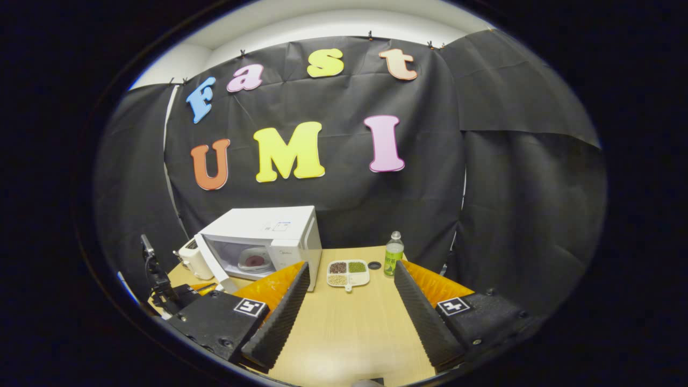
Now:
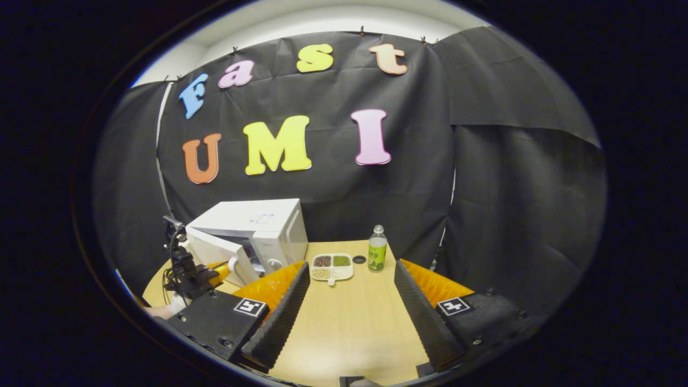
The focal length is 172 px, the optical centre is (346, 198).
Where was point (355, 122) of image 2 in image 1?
[368, 129]
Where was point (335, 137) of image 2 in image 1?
[348, 144]
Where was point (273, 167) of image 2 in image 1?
[285, 175]
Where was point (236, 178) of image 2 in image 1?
[246, 185]
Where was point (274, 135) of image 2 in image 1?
[286, 142]
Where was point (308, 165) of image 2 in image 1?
[321, 173]
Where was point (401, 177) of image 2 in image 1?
[414, 183]
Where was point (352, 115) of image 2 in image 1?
[365, 121]
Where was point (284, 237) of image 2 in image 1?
[303, 245]
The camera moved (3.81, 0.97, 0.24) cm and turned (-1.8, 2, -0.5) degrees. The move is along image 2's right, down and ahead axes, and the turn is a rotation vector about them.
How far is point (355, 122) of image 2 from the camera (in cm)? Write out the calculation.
Same point in image 1: (368, 129)
Lens distortion: too large to triangulate
Estimated depth ≈ 74.7 cm
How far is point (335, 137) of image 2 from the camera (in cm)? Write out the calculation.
Same point in image 1: (348, 144)
Lens distortion: too large to triangulate
Estimated depth ≈ 77.1 cm
